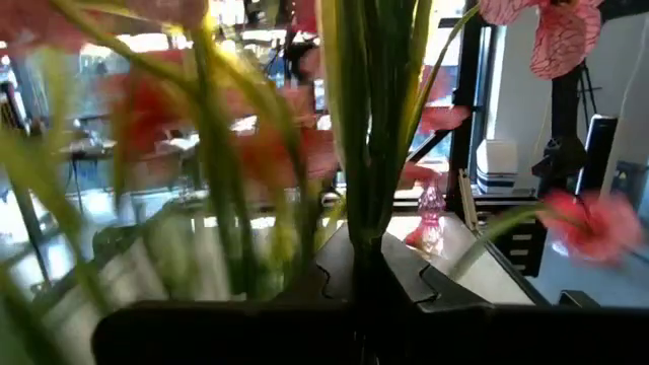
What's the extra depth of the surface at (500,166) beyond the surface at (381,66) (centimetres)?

Approximately 321.0 cm.

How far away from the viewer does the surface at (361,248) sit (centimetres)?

Roughly 8.7 cm.

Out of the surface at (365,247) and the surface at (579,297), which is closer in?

The surface at (365,247) is the nearer one.

